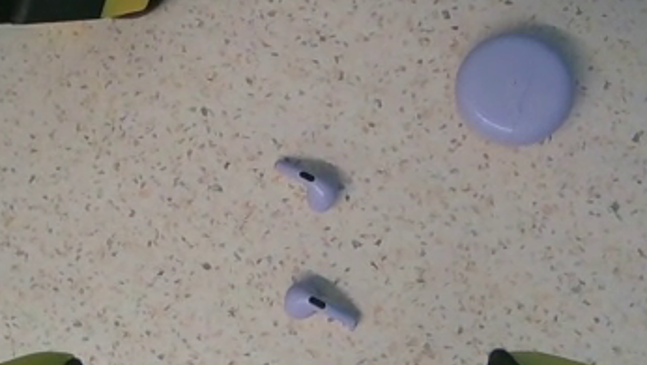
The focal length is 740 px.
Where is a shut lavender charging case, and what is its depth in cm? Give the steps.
Pixel: (515, 83)
Endpoints: (467, 54), (564, 118)
Size in pixels = sqrt((564 - 467)^2 + (118 - 54)^2) = 116 px
Actual size: about 4.8 cm
Distance from the camera = focal length * actual size / size in pixels = 740 * 4.8 / 116 = 30.6 cm
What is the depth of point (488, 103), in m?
0.31
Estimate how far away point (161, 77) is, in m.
0.37
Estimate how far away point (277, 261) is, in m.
0.34
